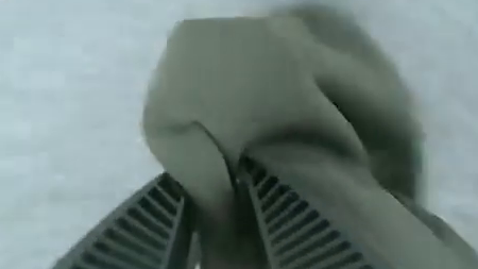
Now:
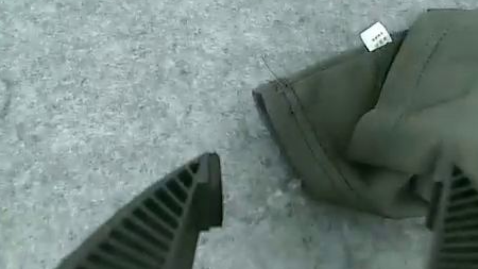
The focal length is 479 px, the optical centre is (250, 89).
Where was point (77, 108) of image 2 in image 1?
out of view
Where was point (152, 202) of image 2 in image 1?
on the gripper
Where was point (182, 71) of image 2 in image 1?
hidden
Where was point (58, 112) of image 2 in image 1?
out of view
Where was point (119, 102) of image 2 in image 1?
out of view
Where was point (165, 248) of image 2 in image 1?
on the gripper
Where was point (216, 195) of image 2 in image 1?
on the gripper
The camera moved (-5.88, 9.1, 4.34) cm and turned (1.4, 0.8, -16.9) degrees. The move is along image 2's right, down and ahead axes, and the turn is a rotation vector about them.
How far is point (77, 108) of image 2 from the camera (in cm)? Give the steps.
In image 1: out of view, so can't triangulate
Depth ≈ 26.1 cm
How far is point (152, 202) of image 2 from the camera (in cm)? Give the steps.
In image 1: it moves with the camera, so can't triangulate
Depth ≈ 10.7 cm
